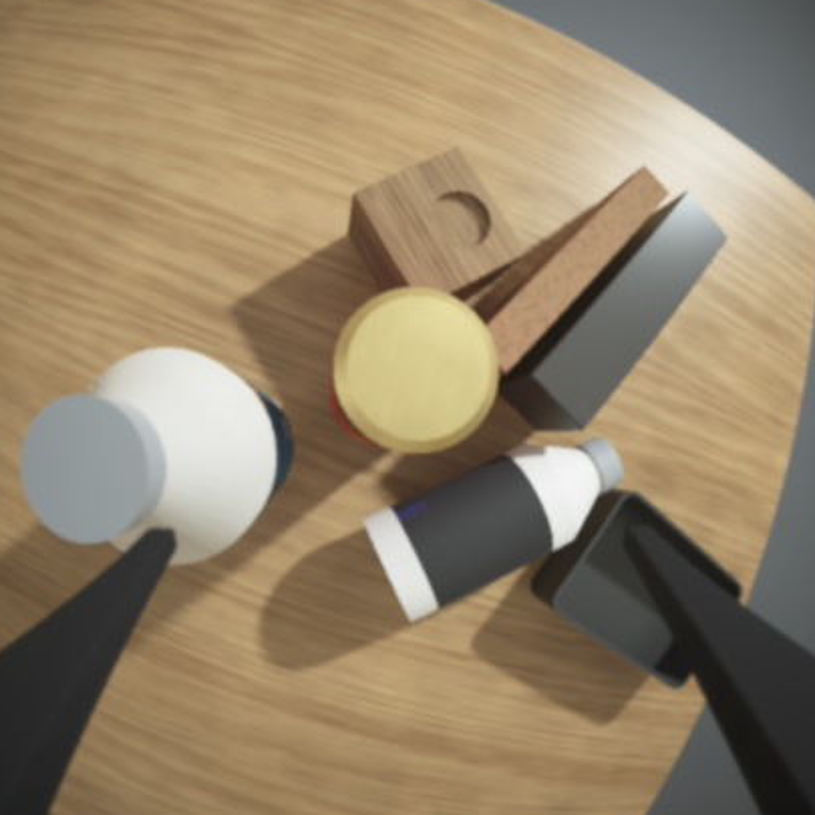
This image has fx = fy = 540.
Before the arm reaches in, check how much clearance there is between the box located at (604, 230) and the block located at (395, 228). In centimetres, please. 1.1 centimetres
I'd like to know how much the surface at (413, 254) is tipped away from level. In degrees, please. 0°
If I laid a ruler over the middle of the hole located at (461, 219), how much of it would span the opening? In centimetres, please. 3.1 centimetres
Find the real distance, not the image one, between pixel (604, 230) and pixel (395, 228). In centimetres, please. 11.2 centimetres
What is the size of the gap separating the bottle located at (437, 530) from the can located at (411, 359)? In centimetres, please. 2.7 centimetres
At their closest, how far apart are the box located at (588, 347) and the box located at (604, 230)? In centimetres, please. 0.6 centimetres
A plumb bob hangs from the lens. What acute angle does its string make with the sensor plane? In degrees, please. 81°
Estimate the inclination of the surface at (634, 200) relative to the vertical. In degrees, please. 90°
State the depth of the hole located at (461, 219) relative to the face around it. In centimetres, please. 0.4 centimetres
